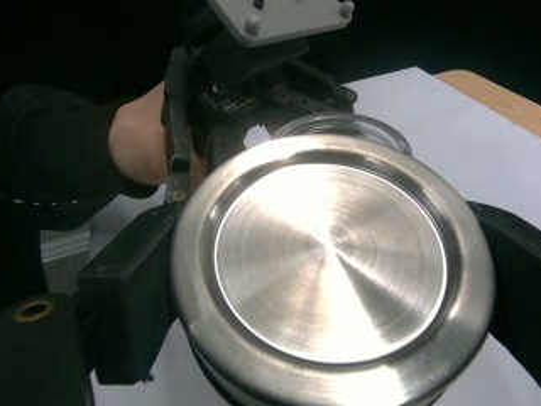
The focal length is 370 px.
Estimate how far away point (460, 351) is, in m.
0.063
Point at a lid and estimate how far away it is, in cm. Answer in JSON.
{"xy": [332, 271], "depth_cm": 7.2}
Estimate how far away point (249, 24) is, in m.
0.136
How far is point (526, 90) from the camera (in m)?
1.434
